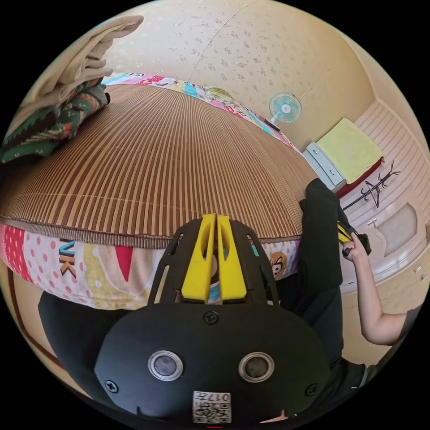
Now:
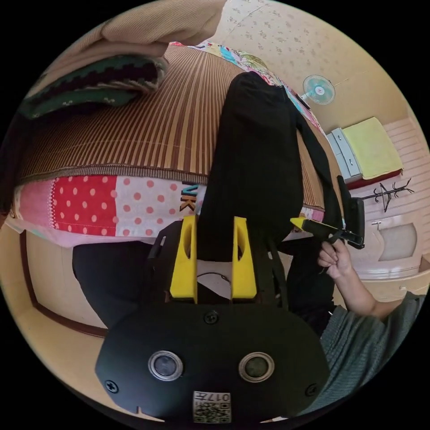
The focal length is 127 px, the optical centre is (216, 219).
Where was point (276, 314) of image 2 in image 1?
on the gripper
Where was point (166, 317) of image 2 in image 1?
on the gripper
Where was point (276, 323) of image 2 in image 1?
on the gripper
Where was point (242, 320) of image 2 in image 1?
on the gripper
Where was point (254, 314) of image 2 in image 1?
on the gripper
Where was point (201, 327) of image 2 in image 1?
on the gripper
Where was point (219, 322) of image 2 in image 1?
on the gripper
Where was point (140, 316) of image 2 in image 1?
on the gripper
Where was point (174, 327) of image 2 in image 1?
on the gripper
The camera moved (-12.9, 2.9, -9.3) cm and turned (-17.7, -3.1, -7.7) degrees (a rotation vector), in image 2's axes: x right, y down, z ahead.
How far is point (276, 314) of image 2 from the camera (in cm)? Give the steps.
Same point in image 1: it moves with the camera, so can't triangulate
Estimated depth ≈ 4.6 cm
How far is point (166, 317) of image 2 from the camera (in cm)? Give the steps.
Same point in image 1: it moves with the camera, so can't triangulate
Estimated depth ≈ 4.4 cm
